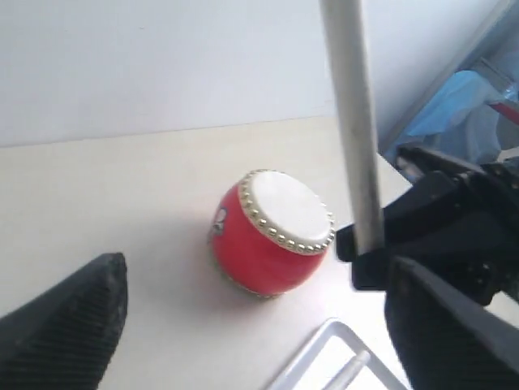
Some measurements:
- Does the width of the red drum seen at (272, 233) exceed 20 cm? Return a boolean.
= False
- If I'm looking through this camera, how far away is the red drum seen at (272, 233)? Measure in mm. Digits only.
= 408
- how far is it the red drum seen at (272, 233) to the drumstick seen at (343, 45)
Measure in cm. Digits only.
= 27.3
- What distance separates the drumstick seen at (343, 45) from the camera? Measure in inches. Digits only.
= 6.3
